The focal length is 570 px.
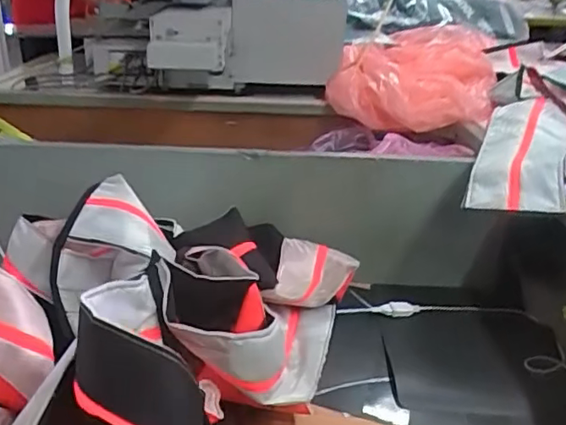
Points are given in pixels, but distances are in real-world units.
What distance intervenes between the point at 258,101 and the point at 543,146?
57.5 centimetres

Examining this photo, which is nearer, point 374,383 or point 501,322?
point 374,383

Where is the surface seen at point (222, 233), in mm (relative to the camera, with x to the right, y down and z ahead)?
(-87, 30, 810)

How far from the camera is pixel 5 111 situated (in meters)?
1.23

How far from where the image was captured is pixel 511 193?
2.788 ft

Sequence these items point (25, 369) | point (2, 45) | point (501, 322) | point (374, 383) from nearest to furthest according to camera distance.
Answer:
point (25, 369) → point (374, 383) → point (501, 322) → point (2, 45)

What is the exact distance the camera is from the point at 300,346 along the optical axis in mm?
773

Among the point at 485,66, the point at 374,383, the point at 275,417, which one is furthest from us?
the point at 485,66

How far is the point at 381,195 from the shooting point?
98.7 centimetres

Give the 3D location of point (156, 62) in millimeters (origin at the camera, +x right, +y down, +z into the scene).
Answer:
(-252, -299, 1119)

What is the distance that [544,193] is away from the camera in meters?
0.84

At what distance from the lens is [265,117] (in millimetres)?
1253

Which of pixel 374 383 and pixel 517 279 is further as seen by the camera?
pixel 517 279

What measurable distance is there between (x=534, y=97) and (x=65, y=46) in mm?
1027

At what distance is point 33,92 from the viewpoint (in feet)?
4.07

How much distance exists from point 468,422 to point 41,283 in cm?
59.3

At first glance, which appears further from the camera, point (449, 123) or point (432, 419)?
point (449, 123)

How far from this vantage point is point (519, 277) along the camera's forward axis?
1070mm

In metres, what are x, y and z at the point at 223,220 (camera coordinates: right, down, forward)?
(-0.083, 0.011, 0.798)

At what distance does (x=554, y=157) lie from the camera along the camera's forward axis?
882 mm

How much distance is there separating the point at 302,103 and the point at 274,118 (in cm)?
7.0

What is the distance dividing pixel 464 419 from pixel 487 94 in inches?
30.36

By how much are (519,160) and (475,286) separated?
0.862 ft
